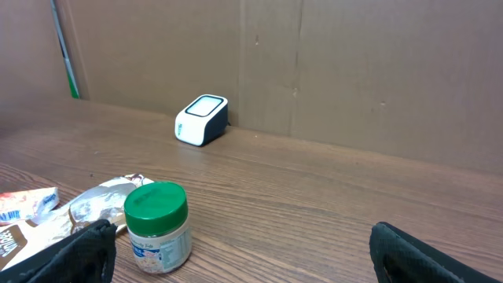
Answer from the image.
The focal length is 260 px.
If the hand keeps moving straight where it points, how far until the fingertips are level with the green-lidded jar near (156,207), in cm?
Approx. 13.9 cm.
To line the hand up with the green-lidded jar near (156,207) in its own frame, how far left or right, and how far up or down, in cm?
Move 9.8 cm to the left and 10.3 cm down.
